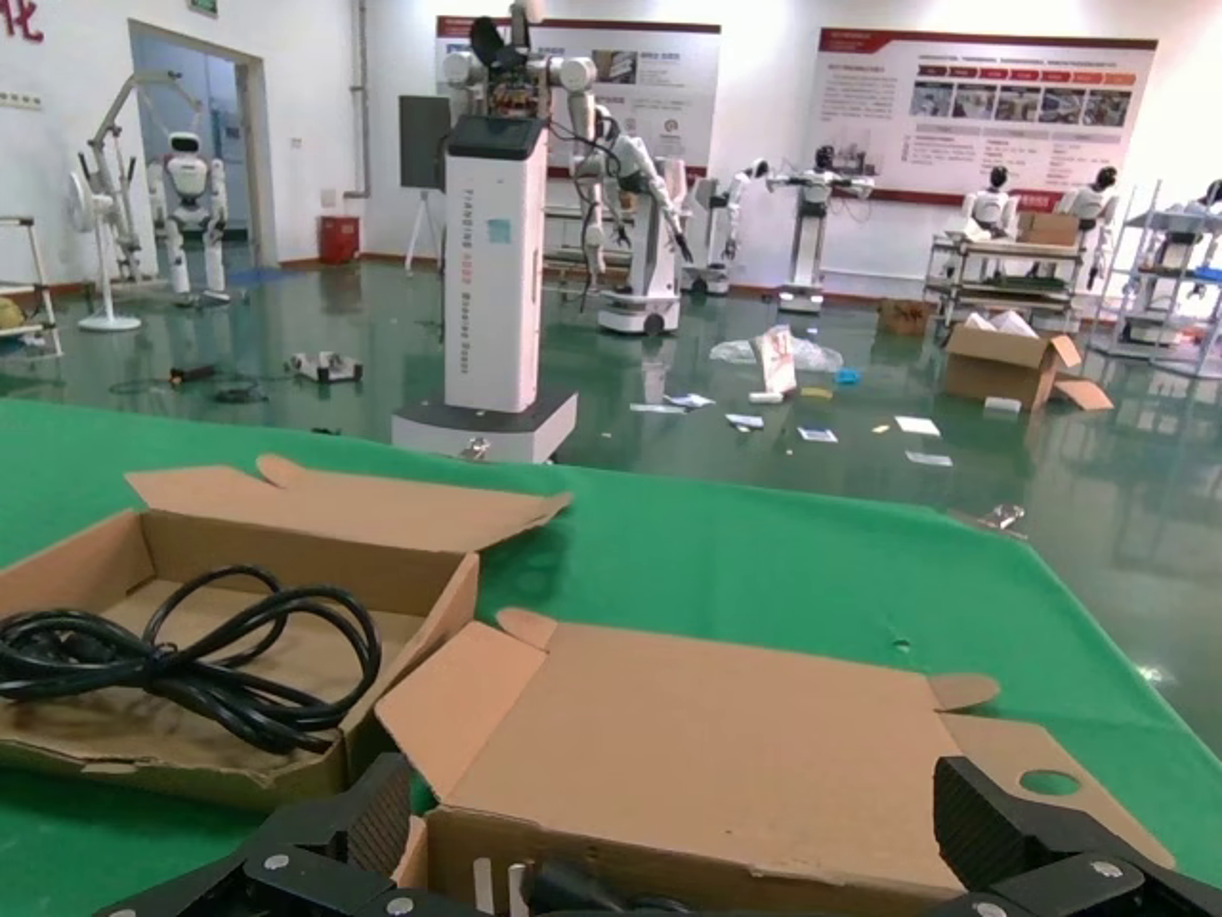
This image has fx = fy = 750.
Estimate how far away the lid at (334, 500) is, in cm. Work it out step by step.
Real size ≈ 31.2 cm
Endpoints: (129, 474), (534, 527)
Apparent size = √((534 - 129)² + (527 - 474)²) = 408 px
Distance from the camera = focal length × real size / apparent size = 750 × 31.2 / 408 = 57.4 cm
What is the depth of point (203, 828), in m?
0.334
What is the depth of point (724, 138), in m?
6.556
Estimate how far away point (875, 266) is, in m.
6.550
